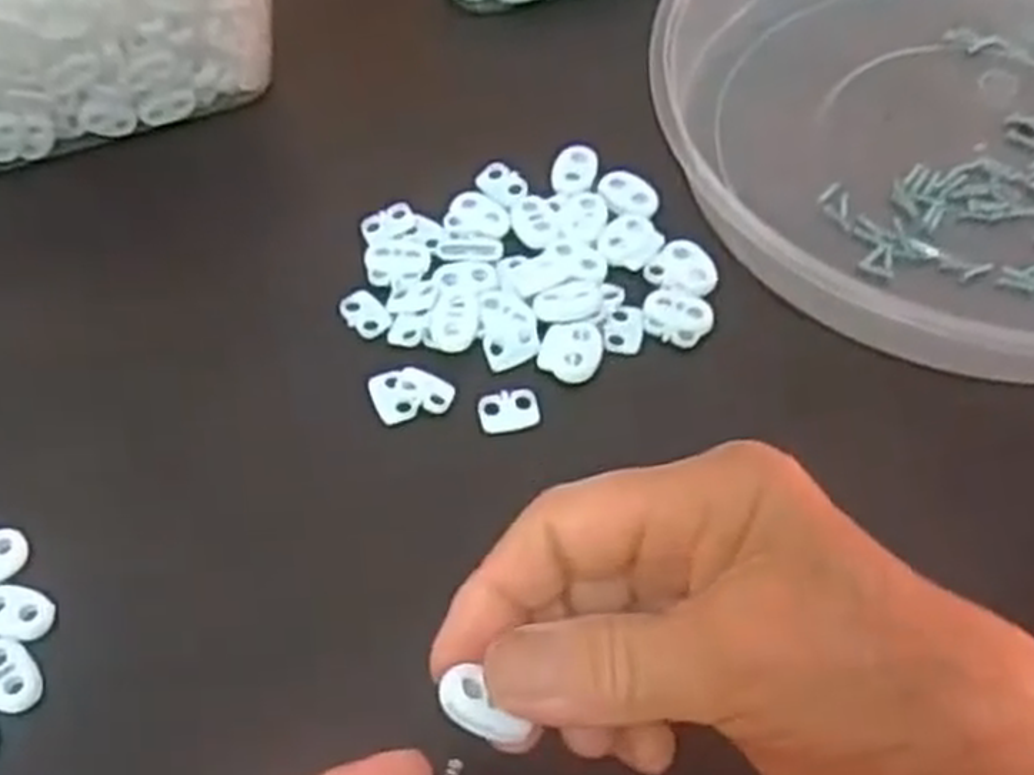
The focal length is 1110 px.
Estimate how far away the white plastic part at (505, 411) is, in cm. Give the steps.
Endpoints: (476, 411), (540, 411)
Real span ≈ 2.0 cm
Span in the image = 540 - 476 = 64 px
Distance = focal length * real span / span in the image = 1110 * 2.0 / 64 = 34.7 cm
